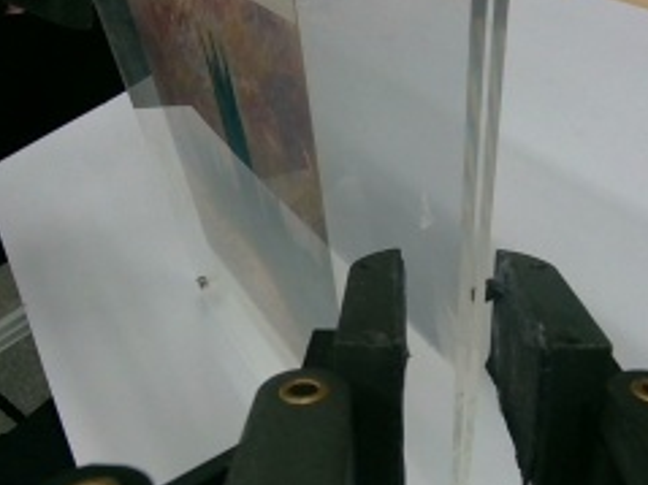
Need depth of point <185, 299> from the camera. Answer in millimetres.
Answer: About 385 mm
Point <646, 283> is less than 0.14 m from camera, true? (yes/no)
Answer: No
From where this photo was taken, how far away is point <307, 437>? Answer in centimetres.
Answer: About 6.2 cm
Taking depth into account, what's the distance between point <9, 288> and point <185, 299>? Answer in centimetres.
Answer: About 152.1 cm
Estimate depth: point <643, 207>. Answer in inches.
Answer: About 12.4 in
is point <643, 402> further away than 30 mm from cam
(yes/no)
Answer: Yes
